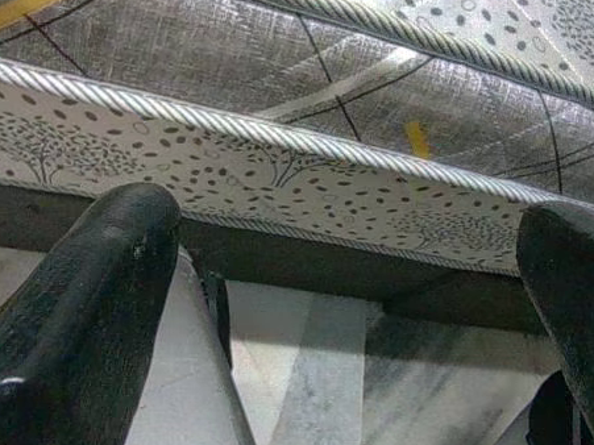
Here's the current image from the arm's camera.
Of the two, point (445, 386) and point (191, 96), the one nearest the camera is point (191, 96).
The camera depth at point (86, 224) is 8.0 centimetres.
The real-world distance between point (541, 411) and point (191, 96) is approximately 35.4 centimetres.
Point (364, 63) appears at a camera distance of 25.9 centimetres.
The estimated distance from point (364, 63) to point (577, 96) is 12.9 centimetres.
